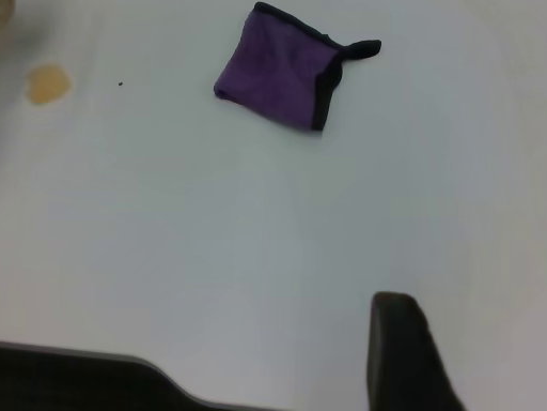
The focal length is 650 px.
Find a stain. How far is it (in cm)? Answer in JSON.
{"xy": [49, 82], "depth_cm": 59.7}
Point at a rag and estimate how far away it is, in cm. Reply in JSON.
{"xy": [281, 78], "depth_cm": 59.4}
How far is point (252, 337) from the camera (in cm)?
48.3
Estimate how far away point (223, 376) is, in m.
0.468
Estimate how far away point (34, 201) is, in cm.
53.6
